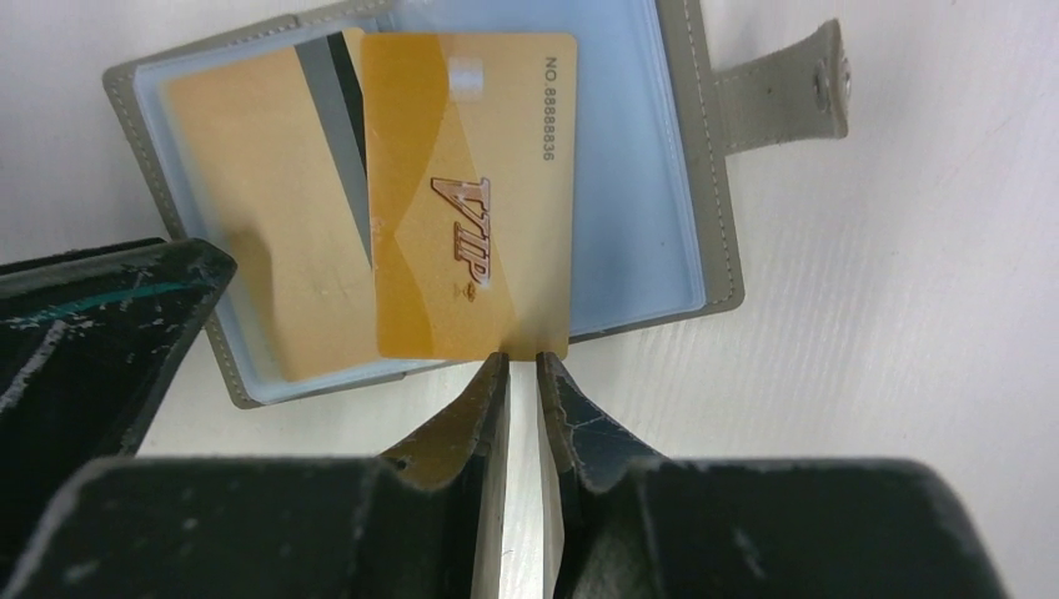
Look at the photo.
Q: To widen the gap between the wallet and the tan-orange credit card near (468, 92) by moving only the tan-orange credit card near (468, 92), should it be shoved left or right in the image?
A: left
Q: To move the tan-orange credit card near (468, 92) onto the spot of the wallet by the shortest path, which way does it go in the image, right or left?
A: right
